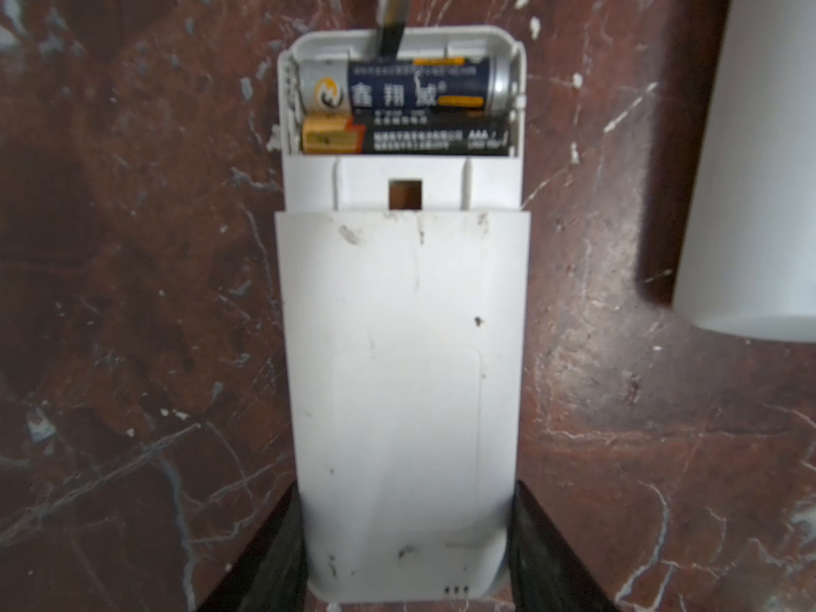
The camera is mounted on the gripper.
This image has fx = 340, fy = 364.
Where along the depth axis is the battery at (340, 85), counting from the camera in cm? -> 6.9 cm
What is the longest dimension of the battery at (340, 85) in cm? -> 4.2 cm
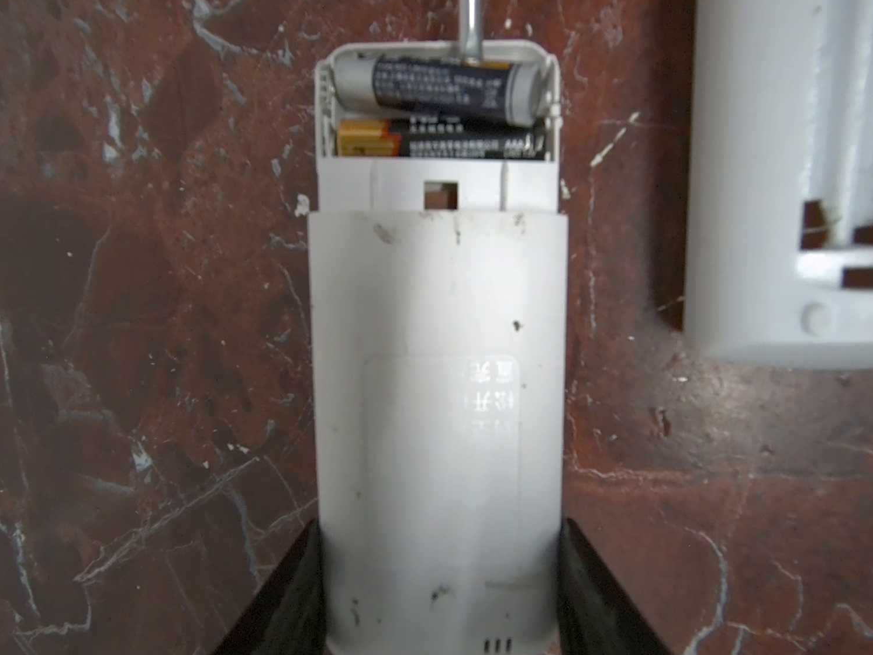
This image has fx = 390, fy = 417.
Where along the depth axis is the battery at (492, 90), counting from the camera in cm? -> 7.7 cm
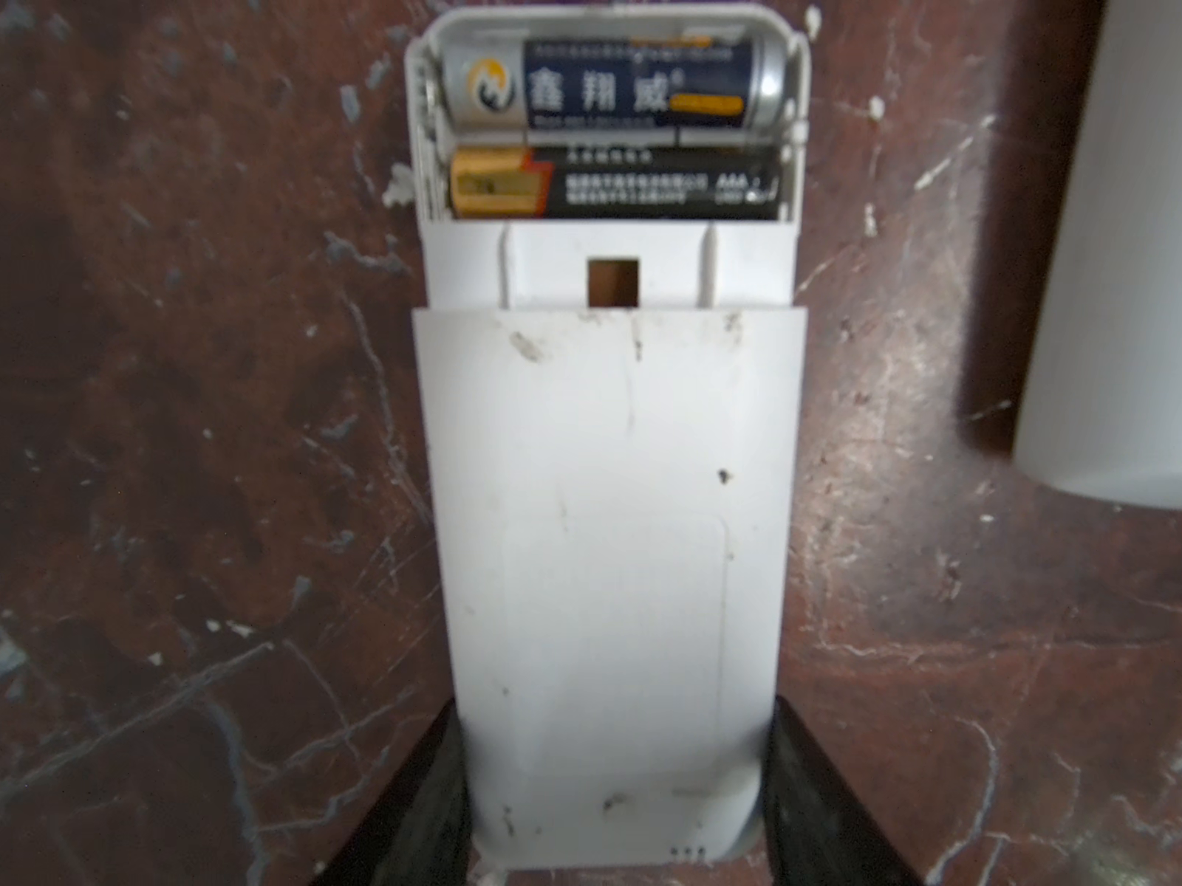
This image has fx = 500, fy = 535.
Where along the depth axis is the battery at (504, 182), counting from the camera in cm? -> 6.4 cm
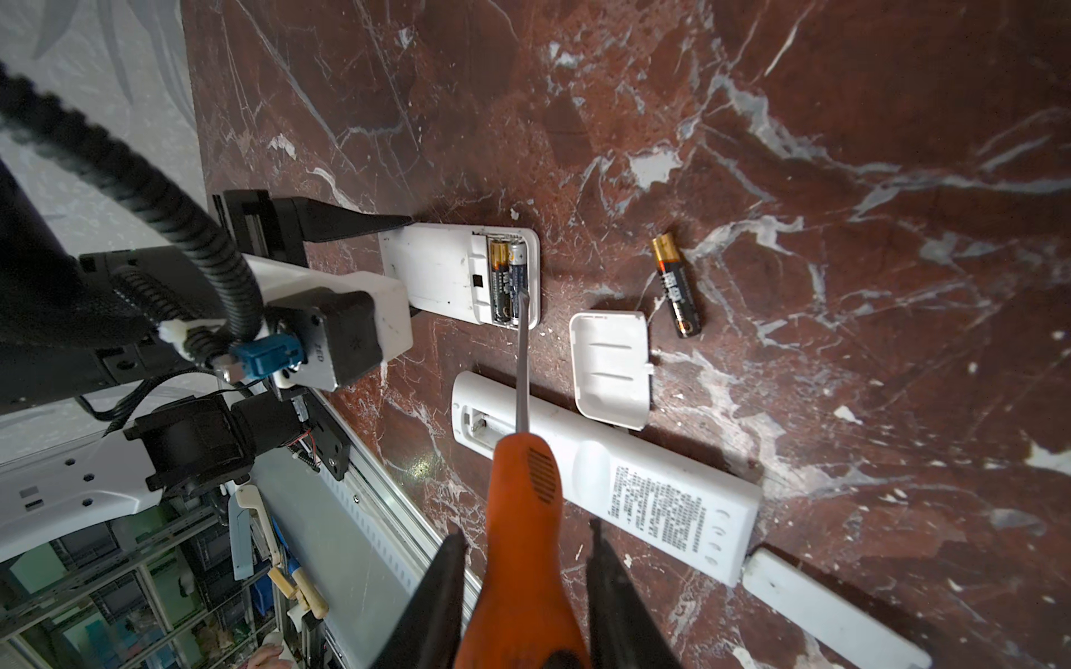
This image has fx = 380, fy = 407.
Where along the depth axis is the screwdriver, counting from the camera in cm? -> 6.7 cm
